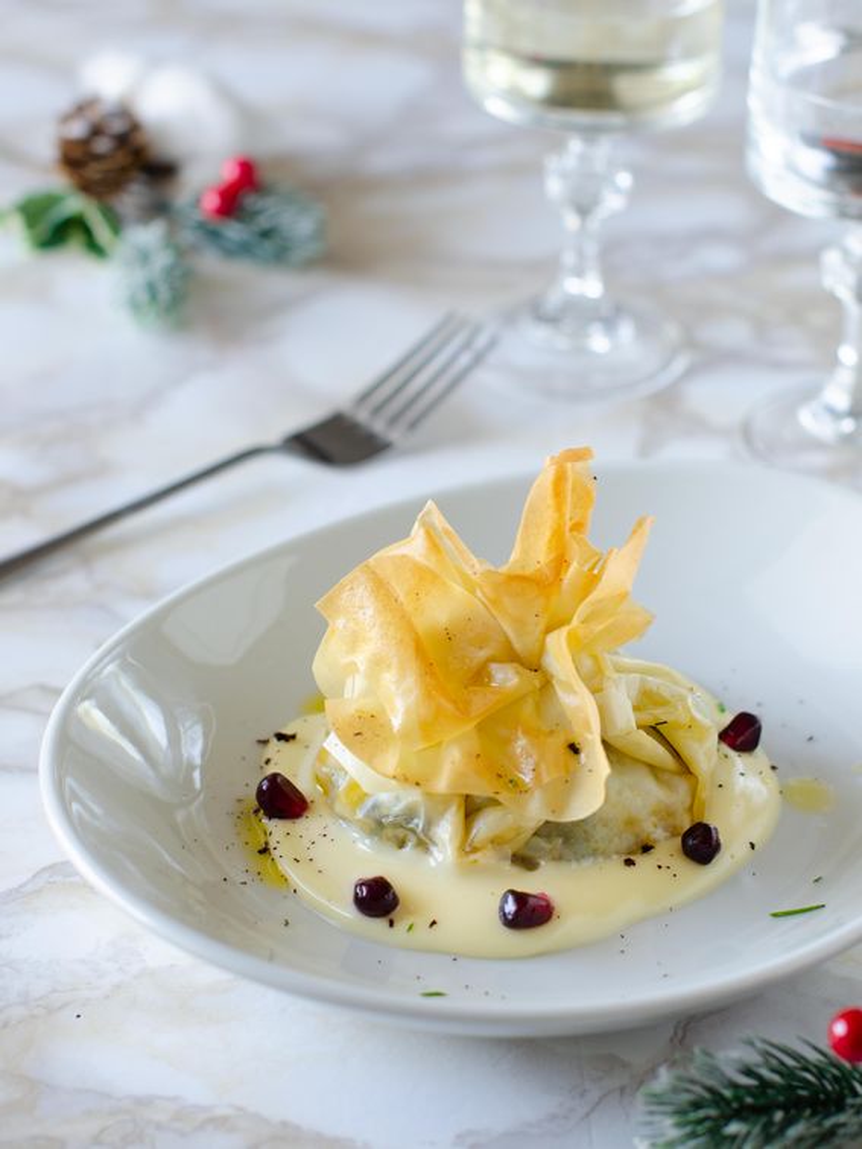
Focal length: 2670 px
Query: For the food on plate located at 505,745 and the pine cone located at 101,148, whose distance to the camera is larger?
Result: pine cone
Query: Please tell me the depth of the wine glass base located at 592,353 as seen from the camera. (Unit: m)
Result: 0.878
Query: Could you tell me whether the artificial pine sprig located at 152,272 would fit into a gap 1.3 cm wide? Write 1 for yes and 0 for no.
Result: 0
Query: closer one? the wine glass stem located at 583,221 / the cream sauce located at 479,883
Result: cream sauce
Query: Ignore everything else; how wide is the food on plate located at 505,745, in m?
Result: 0.118
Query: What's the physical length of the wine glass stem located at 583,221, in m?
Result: 0.061
